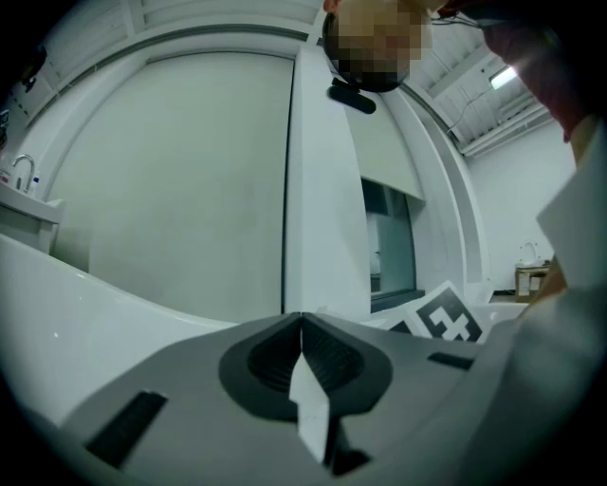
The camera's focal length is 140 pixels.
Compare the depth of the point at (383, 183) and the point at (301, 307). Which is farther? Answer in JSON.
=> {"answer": "point at (383, 183)"}
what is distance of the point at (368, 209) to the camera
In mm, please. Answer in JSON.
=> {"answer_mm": 1024}
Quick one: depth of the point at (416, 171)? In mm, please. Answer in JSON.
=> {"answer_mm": 920}
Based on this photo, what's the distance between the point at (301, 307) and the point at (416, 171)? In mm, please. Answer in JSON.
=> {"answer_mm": 1340}
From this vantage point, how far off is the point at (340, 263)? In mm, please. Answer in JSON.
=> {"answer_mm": 354}
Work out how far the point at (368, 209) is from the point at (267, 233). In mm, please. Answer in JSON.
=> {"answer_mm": 857}
